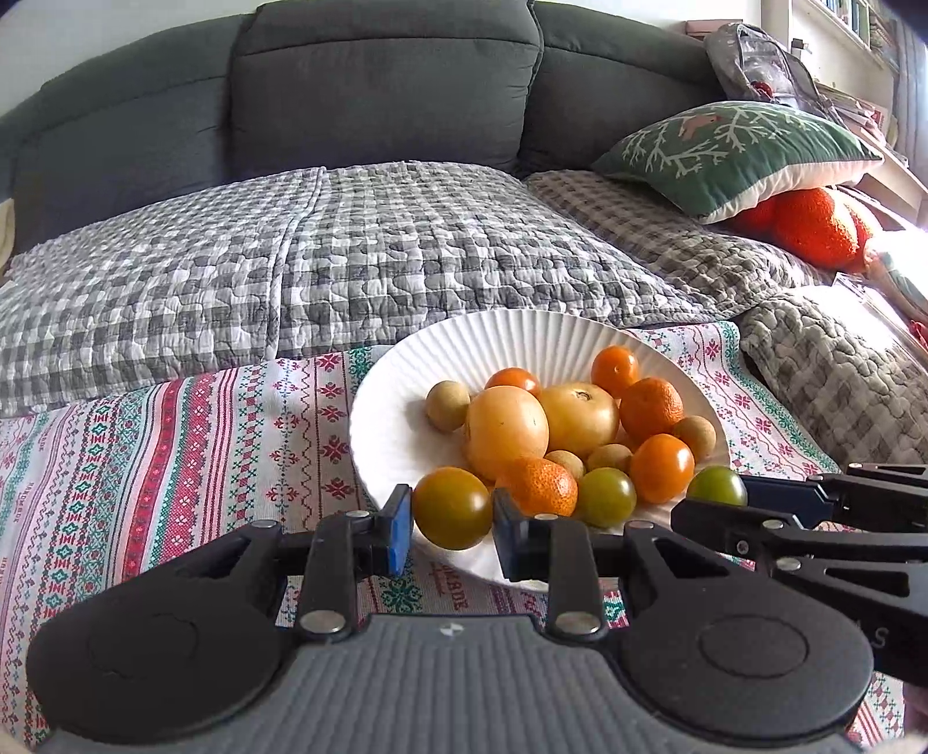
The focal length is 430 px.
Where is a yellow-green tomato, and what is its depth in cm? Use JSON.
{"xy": [452, 511], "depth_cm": 13.9}
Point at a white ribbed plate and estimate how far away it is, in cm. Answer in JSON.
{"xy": [394, 443], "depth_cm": 22.4}
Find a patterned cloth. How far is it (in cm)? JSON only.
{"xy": [111, 488], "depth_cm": 21.4}
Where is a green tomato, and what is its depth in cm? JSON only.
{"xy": [717, 482], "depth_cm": 15.2}
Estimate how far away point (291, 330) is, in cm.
31.4
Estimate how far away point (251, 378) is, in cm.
28.7
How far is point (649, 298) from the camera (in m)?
0.34
